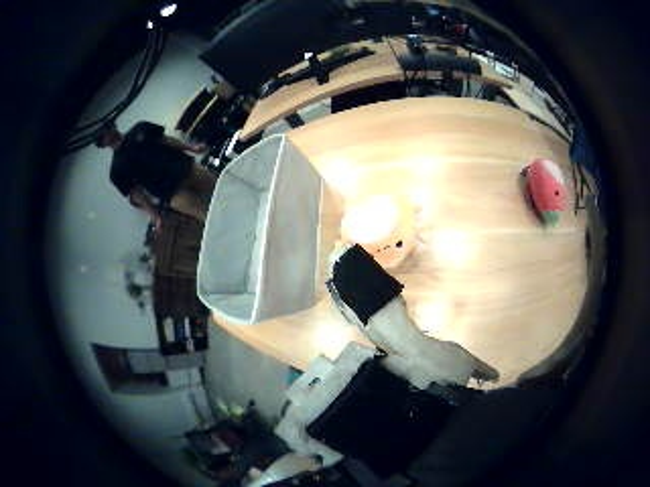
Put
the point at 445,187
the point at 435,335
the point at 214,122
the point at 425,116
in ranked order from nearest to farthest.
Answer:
the point at 435,335 < the point at 445,187 < the point at 425,116 < the point at 214,122

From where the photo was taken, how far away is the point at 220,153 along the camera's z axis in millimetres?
1860

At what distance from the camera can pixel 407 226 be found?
0.19 m

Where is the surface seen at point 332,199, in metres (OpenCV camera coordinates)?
(0.019, -0.094, 0.356)

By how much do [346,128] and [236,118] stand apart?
251.7 centimetres

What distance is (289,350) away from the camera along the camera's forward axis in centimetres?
31.6

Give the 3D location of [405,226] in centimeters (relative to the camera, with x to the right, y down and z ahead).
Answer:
(10.8, -1.8, 19.0)

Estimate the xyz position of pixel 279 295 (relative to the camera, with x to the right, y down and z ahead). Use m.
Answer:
(-0.068, 0.084, 0.220)

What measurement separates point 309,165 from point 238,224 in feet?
0.81

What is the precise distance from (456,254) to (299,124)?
106.6 centimetres

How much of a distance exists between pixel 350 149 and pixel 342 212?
183 mm

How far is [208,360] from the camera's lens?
1.69 meters

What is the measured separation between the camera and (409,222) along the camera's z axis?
0.19 m

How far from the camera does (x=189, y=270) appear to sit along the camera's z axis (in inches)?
64.43

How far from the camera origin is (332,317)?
0.29 meters

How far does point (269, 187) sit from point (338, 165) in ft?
0.71

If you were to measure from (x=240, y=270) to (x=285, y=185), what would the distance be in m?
0.28

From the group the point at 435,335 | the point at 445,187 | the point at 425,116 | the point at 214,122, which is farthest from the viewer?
the point at 214,122

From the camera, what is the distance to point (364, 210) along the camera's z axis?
21.1cm

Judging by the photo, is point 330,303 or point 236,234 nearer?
point 330,303

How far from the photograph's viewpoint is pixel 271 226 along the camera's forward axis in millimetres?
211

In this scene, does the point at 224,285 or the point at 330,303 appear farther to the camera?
the point at 224,285

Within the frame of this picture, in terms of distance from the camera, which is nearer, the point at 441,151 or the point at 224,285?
the point at 441,151
